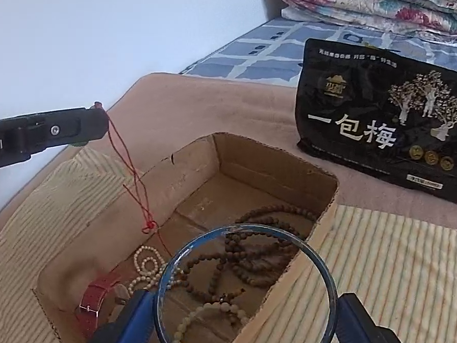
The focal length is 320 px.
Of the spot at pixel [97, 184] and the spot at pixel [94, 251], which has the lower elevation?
spot at pixel [97, 184]
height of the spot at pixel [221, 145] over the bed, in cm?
4.2
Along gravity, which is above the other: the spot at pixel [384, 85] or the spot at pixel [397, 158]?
spot at pixel [384, 85]
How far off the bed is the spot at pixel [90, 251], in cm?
3.9
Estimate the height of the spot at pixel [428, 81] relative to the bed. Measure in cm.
12.1
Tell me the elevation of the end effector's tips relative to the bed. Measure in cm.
13.5
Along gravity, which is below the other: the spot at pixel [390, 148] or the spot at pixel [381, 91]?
spot at pixel [390, 148]
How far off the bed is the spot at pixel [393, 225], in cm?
0.0
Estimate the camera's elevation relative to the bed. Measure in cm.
25.5
